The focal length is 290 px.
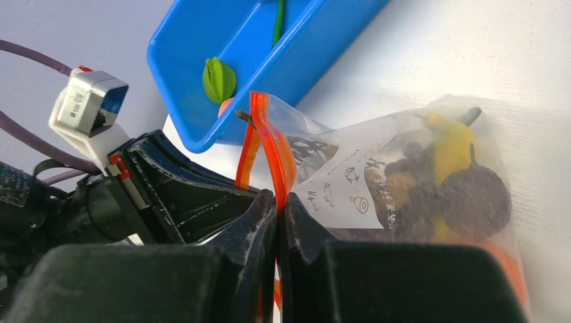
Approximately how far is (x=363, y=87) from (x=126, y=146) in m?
0.310

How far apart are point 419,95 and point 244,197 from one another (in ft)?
0.839

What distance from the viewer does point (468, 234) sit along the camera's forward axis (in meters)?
0.277

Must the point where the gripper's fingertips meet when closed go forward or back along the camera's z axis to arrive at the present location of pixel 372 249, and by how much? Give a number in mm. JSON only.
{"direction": "back", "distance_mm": 115}

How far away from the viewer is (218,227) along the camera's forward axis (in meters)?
0.259

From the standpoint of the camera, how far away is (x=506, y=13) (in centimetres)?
32.2

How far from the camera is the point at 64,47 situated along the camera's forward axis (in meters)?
0.552

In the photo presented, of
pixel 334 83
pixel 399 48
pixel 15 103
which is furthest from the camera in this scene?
pixel 15 103

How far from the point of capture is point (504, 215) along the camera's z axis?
271 millimetres

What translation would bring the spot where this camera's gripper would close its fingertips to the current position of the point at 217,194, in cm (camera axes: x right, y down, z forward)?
(-5.4, 1.1, 10.0)

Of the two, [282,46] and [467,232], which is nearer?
[467,232]

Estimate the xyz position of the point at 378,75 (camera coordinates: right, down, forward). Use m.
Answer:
(0.130, -0.116, 0.398)

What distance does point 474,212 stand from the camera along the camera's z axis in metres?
0.279

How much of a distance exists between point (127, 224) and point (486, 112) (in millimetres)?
375

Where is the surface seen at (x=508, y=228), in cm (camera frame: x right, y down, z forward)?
(21.1, 6.4, 26.8)

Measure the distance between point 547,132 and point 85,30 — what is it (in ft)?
2.435

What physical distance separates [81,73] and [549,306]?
17.01 inches

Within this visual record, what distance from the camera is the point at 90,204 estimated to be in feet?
0.781

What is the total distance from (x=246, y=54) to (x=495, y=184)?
458 millimetres

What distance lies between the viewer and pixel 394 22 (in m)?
0.398

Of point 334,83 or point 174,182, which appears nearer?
point 174,182

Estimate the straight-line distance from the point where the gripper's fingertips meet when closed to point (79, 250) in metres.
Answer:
0.117

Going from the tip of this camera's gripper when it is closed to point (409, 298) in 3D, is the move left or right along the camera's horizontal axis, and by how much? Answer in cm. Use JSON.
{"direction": "right", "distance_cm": 1.6}

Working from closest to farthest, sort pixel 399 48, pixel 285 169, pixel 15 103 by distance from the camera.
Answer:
pixel 285 169 → pixel 399 48 → pixel 15 103

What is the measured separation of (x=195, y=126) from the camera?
444mm

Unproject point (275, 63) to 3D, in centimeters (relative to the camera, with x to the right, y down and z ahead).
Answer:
(-0.9, -11.6, 35.0)
